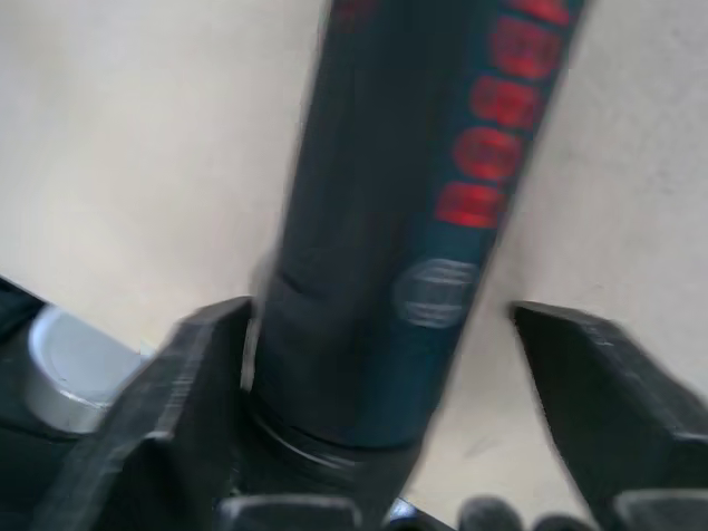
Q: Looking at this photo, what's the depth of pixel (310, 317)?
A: 7 centimeters
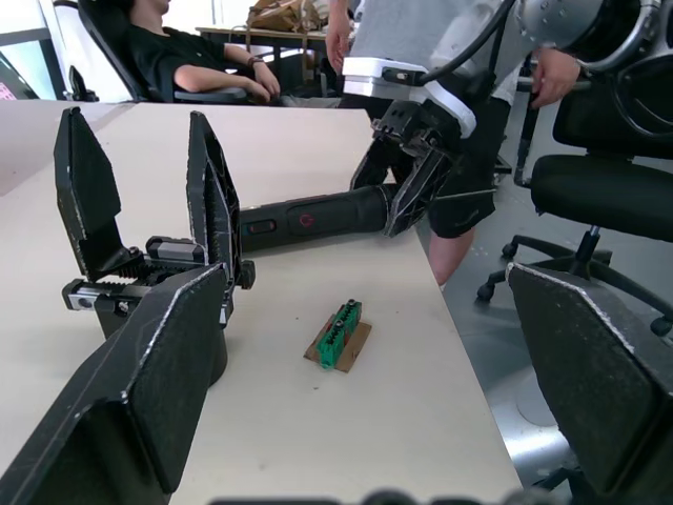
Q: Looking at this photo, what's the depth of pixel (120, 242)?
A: 21 centimeters
